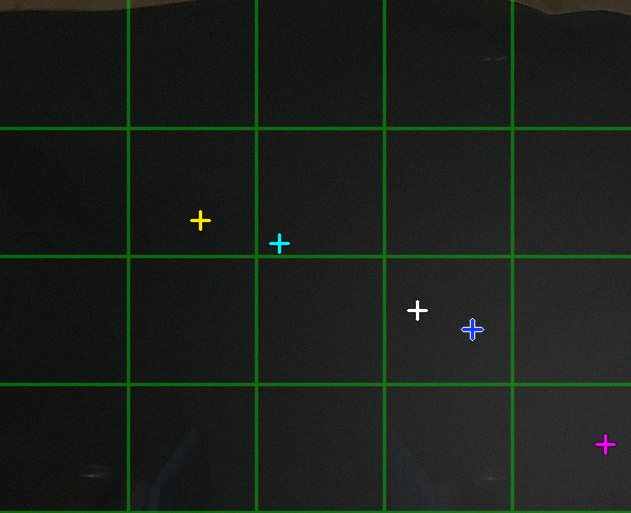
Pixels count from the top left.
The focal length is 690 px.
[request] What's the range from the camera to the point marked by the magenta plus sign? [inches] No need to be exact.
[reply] 6
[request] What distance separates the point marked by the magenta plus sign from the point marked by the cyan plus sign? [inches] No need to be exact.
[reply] 4
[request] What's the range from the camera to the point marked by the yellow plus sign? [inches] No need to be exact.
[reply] 7
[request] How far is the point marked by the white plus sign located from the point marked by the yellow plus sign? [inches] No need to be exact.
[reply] 2
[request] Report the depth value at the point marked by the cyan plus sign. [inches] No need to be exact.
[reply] 7
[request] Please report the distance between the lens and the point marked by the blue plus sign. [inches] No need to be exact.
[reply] 6
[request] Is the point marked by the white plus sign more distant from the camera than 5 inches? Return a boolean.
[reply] True
